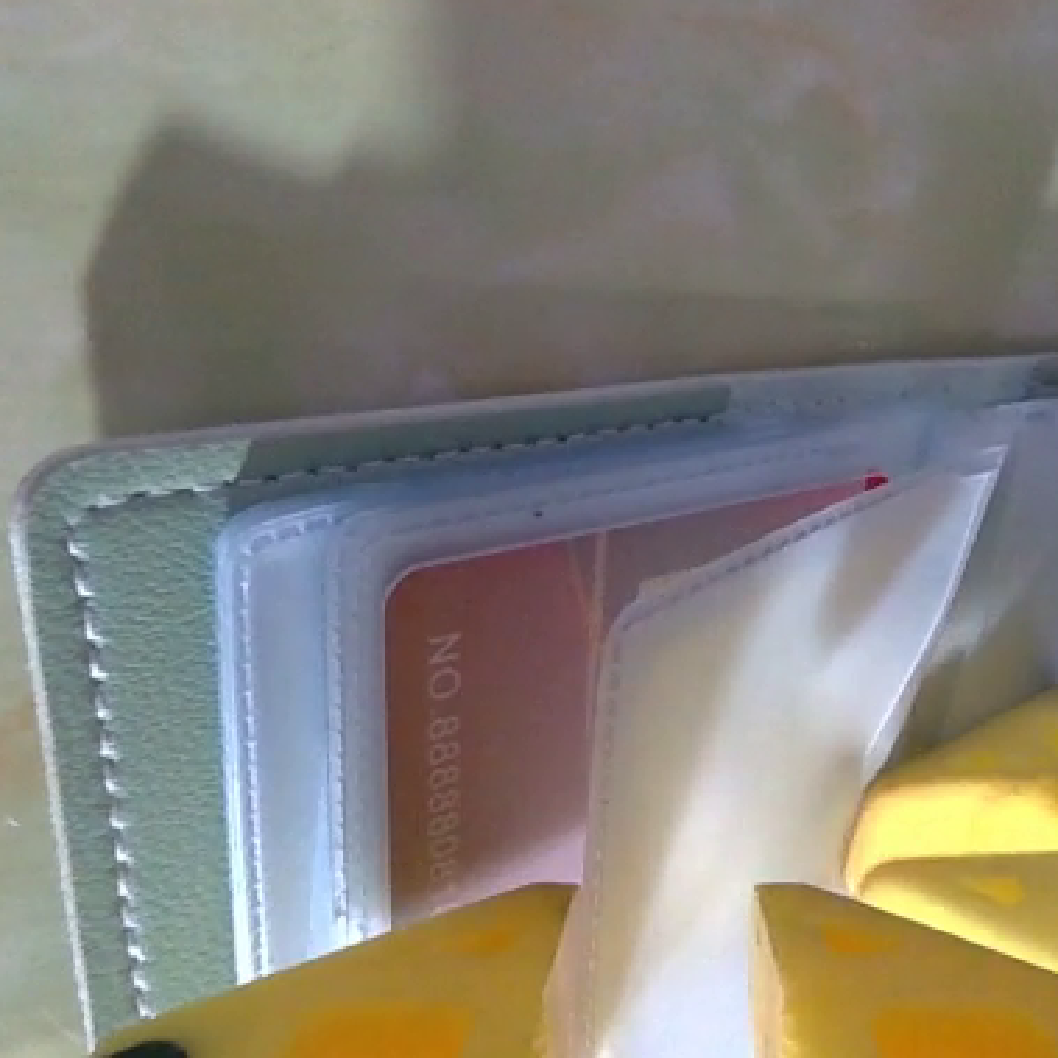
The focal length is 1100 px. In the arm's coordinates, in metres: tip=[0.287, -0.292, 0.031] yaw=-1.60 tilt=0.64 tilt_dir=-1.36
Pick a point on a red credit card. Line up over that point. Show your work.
Red credit card: at (470, 696)
Going straight down, the gripper lands at: (612, 820)
Offset right in the image ~ -0.014 m
Offset up in the image ~ 0.018 m
Image right, in the arm's axes = (cos(yaw), sin(yaw)) = (cos(-1.60), sin(-1.60)) = (-0.029, -1.000)
Image up, in the arm's axes = (-sin(yaw), cos(yaw)) = (1.000, -0.029)
Move = offset right * image right + offset up * image up = -0.014 * (-0.029, -1.000) + 0.018 * (1.000, -0.029) = (0.018, 0.013) m
New position = tip + move = (0.287, -0.292) + (0.018, 0.013) = (0.305, -0.279) m
Distance to move = sqrt(0.018**2 + 0.013**2) = 0.022 m
Already lined up (within 0.02 m)? 0.022 >= 0.02, so no
